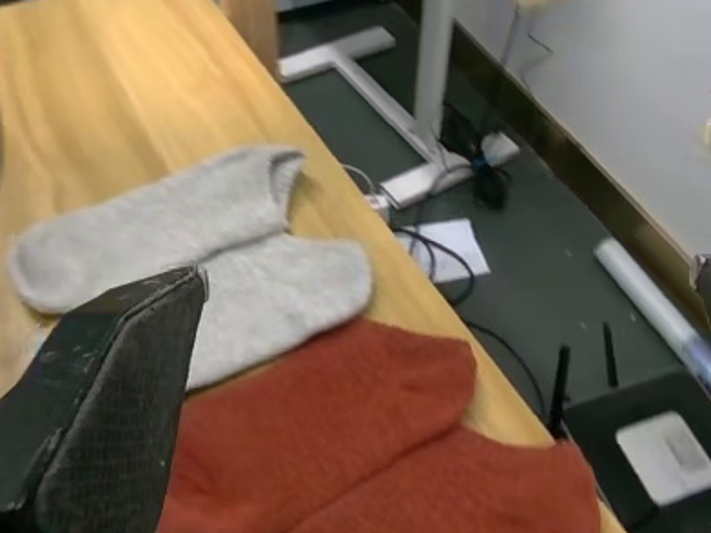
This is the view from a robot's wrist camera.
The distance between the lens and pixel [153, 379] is 8.6cm.
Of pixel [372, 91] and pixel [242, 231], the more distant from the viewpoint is pixel [372, 91].
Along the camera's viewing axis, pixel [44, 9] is 58.1cm out.
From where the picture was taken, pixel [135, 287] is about 9.3cm away.
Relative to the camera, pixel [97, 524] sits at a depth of 7.2cm.
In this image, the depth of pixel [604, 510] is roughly 32.3cm.
